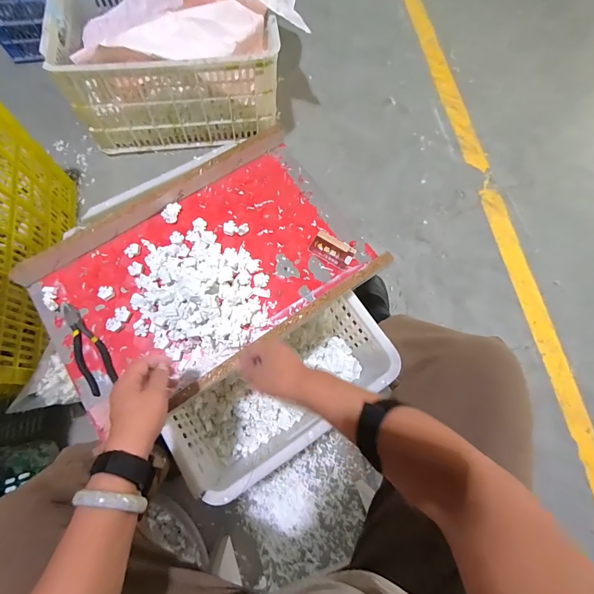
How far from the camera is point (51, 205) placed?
867 mm

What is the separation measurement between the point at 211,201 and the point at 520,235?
0.949 metres

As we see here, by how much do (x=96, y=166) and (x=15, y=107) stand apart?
0.639 metres

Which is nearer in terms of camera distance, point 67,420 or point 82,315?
point 82,315

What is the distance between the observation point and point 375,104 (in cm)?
118.7

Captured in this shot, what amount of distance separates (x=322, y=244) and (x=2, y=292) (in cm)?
66.4

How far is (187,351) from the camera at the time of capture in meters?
0.582

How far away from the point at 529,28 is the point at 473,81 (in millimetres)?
354

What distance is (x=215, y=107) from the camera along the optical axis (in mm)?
937

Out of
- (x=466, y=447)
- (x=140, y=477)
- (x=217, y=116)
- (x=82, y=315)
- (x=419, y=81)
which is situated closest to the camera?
(x=466, y=447)

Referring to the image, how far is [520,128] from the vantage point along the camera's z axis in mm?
1236

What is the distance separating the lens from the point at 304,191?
69.8cm

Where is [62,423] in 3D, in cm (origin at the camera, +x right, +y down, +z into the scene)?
(-59.7, 31.9, 80.8)

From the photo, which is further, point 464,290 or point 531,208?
point 531,208

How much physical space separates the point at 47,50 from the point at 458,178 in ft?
4.052

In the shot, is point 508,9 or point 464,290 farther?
point 508,9

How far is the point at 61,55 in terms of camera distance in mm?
842

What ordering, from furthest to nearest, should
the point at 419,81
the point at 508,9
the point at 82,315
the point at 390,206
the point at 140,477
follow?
the point at 508,9 > the point at 419,81 > the point at 390,206 > the point at 82,315 > the point at 140,477

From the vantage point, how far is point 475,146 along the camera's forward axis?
1173mm

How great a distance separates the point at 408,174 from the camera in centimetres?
111.8

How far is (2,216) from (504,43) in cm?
176.8

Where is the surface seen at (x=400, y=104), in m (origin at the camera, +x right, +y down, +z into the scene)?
(0.359, -0.683, 1.190)

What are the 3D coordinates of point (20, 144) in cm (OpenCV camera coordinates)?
(-70.2, -38.7, 78.0)
